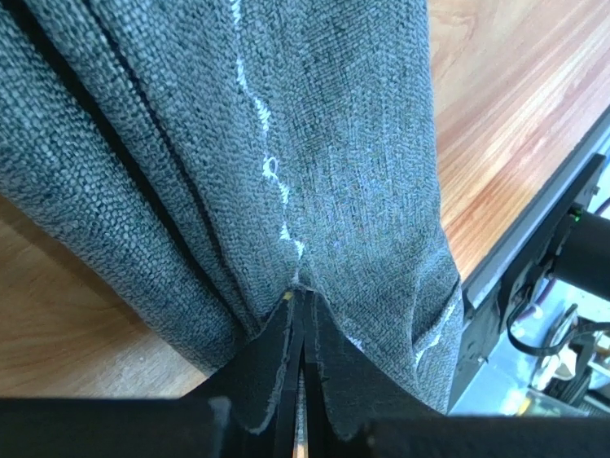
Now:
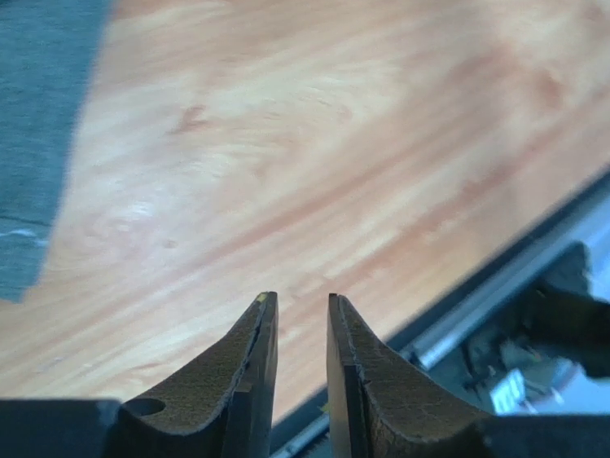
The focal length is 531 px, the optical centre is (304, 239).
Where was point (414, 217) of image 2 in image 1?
[525, 134]
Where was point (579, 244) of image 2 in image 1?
[600, 157]
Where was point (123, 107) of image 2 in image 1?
out of view
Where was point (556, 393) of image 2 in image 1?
[536, 306]
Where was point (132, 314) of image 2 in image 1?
hidden
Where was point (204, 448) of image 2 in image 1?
on the gripper
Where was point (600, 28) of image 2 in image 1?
out of view
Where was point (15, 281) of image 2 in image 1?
hidden
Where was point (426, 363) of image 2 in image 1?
[475, 307]
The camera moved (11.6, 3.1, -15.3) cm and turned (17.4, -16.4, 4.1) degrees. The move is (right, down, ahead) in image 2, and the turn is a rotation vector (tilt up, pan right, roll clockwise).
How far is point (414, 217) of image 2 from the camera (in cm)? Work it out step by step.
Same point in image 1: (525, 134)
Lens distortion: small
With the camera's turn undone = (525, 134) rotated by (-17.4, 16.4, -4.1) degrees = (723, 270)
Disparity in x = 723 - 414 = 309 px
Pixels from centre = 723 - 304 = 419 px
Depth = (focal length * move right - pixels from centre * move ahead) / disparity = (531 * 11.6 - 419 * (-15.3)) / 309 = (6159.6 - (-6410.7)) / 309 = 12570.3 / 309 = 40.7 cm
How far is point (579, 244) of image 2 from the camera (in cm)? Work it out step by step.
Same point in image 1: (600, 157)
Lens distortion: small
With the camera's turn undone = (600, 157) rotated by (-17.4, 16.4, -4.1) degrees = (839, 288)
Disparity in x = 839 - 579 = 260 px
Pixels from centre = 839 - 304 = 535 px
Depth = (focal length * move right - pixels from centre * move ahead) / disparity = (531 * 11.6 - 535 * (-15.3)) / 260 = (6159.6 - (-8185.5)) / 260 = 14345.1 / 260 = 55.2 cm
